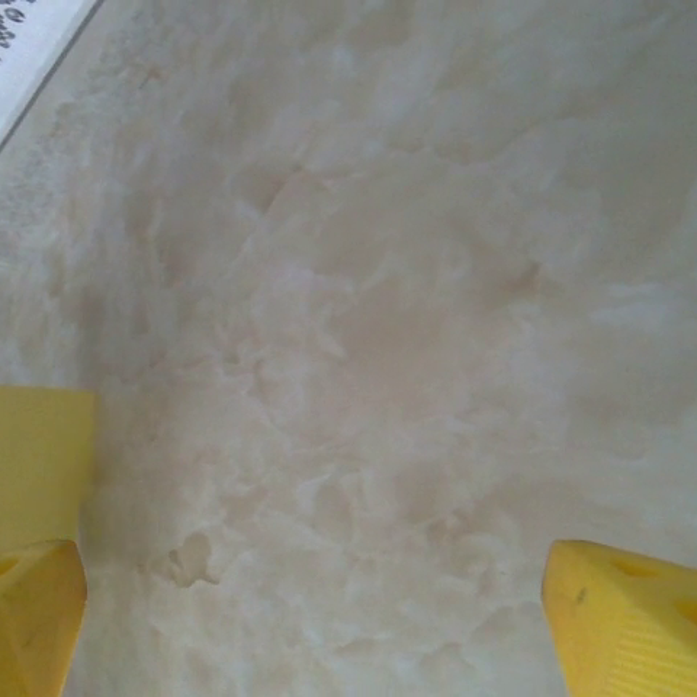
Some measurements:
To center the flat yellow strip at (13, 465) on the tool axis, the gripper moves 18.3 centimetres left and 14.1 centimetres down.
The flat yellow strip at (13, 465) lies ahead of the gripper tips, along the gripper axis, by 21.7 centimetres.
